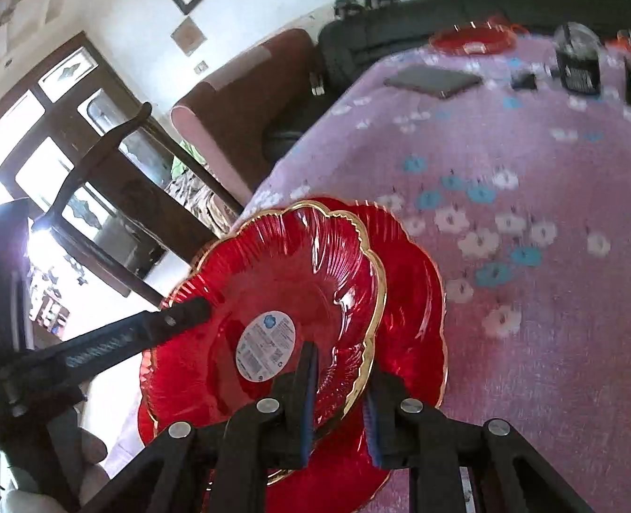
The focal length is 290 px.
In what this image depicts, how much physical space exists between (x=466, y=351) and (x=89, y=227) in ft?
10.388

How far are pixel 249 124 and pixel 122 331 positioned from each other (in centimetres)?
131.8

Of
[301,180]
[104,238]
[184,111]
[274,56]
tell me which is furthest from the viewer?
[104,238]

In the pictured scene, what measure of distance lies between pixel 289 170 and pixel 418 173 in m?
0.154

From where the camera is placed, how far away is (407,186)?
22.2 centimetres

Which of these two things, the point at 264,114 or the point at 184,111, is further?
the point at 264,114

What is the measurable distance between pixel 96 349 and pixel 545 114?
38.4 centimetres

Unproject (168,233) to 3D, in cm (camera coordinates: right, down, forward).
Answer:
(-36.9, -6.0, 65.6)

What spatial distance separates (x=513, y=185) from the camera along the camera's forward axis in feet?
0.561

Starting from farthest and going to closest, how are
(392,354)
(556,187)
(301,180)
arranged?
(301,180)
(556,187)
(392,354)

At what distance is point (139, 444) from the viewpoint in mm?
182

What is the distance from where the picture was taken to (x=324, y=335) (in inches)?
5.75

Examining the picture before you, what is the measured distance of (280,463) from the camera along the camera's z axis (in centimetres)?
6.1

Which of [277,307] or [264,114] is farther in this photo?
[264,114]

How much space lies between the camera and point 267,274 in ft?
0.624

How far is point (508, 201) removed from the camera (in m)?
0.166

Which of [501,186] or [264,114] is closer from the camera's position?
[501,186]

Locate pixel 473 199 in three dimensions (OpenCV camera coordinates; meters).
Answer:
(0.113, -0.043, 0.183)

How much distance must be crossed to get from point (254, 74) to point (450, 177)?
1335mm

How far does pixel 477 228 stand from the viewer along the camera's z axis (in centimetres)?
16.8

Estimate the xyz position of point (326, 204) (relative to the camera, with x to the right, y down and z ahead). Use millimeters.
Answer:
(6, -31, 169)

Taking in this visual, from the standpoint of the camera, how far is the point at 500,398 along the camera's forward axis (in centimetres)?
10.2

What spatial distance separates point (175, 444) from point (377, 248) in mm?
113
